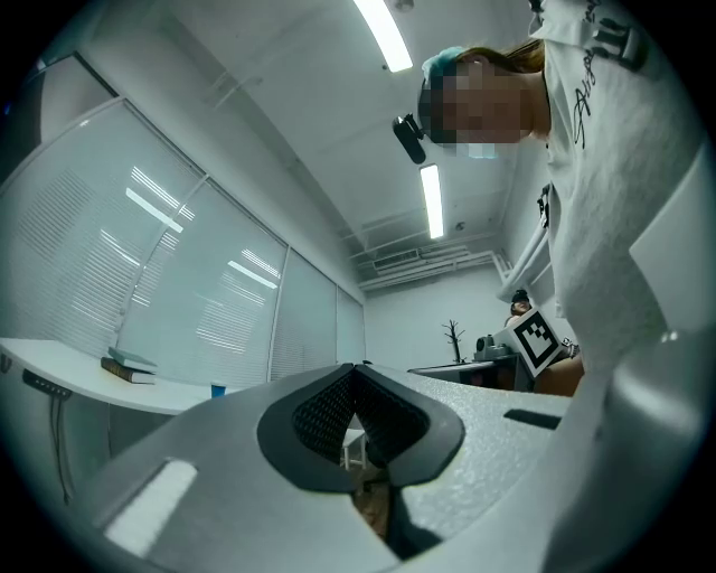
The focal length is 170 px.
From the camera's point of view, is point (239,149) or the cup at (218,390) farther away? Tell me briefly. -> Probably point (239,149).
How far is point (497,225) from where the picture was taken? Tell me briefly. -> 2.75 m from the camera.
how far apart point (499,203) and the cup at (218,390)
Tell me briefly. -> Straight line: 4.11 m.
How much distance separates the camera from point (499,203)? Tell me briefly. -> Around 2.34 m.
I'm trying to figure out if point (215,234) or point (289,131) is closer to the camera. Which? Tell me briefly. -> Point (215,234) is the nearer one.
